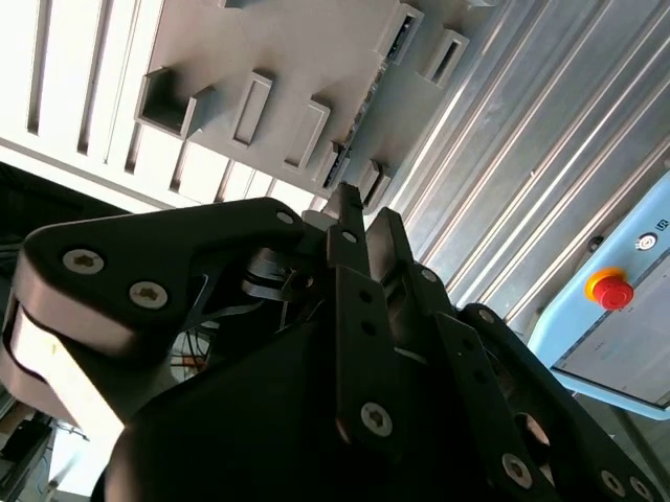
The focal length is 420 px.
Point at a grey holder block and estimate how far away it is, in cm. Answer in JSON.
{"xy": [161, 112], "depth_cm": 31.0}
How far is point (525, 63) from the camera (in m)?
0.309
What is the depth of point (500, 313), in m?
0.432
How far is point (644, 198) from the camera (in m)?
0.336
